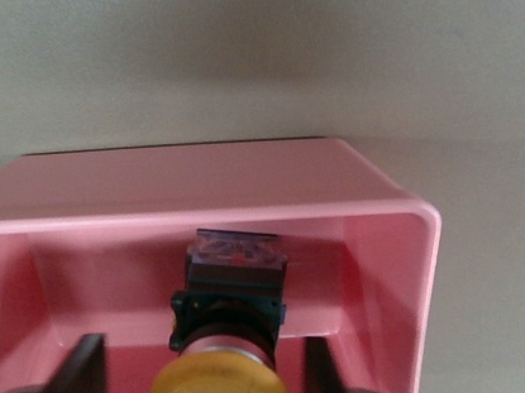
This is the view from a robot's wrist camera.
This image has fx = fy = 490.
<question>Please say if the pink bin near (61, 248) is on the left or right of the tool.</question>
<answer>Left</answer>
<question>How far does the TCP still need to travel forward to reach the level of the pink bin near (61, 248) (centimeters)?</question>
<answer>3.7 centimeters</answer>
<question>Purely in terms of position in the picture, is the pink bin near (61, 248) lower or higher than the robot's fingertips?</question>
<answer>Higher</answer>
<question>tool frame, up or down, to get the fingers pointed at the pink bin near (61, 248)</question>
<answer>Up</answer>
